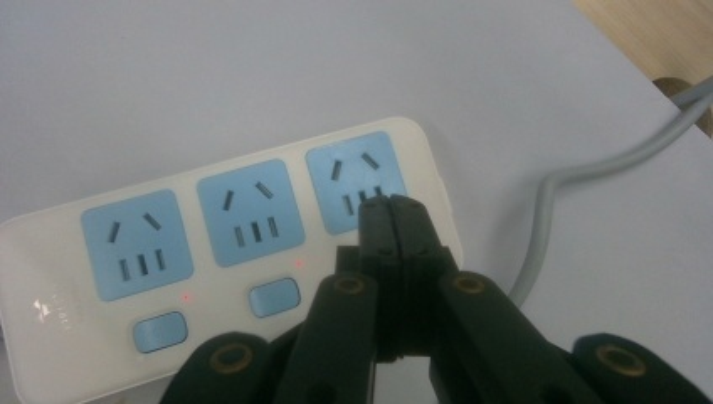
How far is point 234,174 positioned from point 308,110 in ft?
0.181

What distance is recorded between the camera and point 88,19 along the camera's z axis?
0.564 feet

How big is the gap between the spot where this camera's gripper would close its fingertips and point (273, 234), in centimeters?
4.8

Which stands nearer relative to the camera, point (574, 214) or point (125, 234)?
point (125, 234)

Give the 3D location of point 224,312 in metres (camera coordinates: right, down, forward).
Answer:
(-0.048, 0.040, 0.133)

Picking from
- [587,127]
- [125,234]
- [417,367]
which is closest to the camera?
[125,234]

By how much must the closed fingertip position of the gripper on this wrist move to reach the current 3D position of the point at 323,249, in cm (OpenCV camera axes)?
(-2.1, 1.2, 2.7)

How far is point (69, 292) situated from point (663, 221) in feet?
0.875

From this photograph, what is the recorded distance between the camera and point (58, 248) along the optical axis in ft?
0.429

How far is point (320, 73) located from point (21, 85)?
0.136 metres

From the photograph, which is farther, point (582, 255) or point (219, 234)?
point (582, 255)

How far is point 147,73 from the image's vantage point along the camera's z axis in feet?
0.562

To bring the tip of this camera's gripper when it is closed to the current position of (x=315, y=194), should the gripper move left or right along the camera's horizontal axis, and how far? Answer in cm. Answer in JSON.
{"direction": "left", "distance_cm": 2.4}

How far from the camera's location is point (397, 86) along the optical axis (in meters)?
0.181

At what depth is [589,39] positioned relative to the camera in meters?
0.194

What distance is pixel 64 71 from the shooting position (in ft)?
0.552

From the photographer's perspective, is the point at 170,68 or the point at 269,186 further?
the point at 170,68

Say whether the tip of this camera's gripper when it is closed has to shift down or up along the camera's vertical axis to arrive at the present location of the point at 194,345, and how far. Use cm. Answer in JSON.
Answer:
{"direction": "down", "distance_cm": 4.6}

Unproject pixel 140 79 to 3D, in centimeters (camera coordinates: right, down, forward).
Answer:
(-10.1, -5.7, 17.1)

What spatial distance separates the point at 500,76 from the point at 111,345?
0.206 metres

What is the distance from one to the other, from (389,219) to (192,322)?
8.7 centimetres

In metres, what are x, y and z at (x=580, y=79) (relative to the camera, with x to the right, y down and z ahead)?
(0.118, -0.064, 0.191)

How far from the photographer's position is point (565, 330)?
0.573 feet

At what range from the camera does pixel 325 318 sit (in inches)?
2.45

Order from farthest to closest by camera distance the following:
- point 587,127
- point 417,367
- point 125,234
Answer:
point 587,127 → point 417,367 → point 125,234

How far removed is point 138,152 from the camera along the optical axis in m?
0.167

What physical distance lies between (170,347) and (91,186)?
8.6 centimetres
